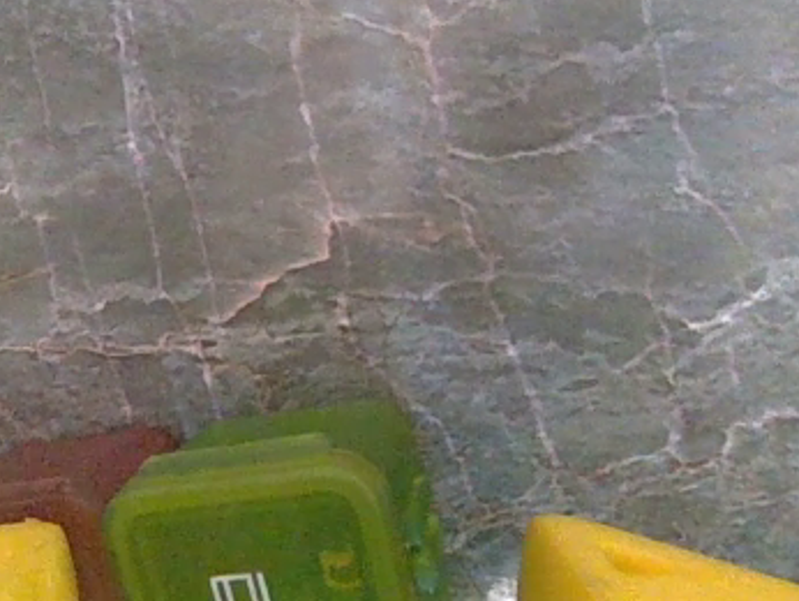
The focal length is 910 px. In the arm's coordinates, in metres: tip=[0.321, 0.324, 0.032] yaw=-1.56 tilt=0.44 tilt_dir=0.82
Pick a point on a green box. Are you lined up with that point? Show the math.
Green box: at (273, 544)
Spot straight below the gripper: (294, 558)
Offset right in the image ≈ 0.002 m
Offset up in the image ≈ 0.007 m
Image right, in the arm's axes = (cos(yaw), sin(yaw)) = (cos(-1.56), sin(-1.56)) = (0.011, -1.000)
Image up, in the arm's axes = (-sin(yaw), cos(yaw)) = (1.000, 0.011)
Move = offset right × image right + offset up × image up = 0.002 × (0.011, -1.000) + 0.007 × (1.000, 0.011) = (0.007, -0.002) m
Goal = tip + move = (0.321, 0.324) + (0.007, -0.002) = (0.328, 0.322) m
Length of the move = √(0.007² + (-0.002)²) = 0.007 m
Lined up (within 0.02 m)? 0.007 < 0.02, so yes
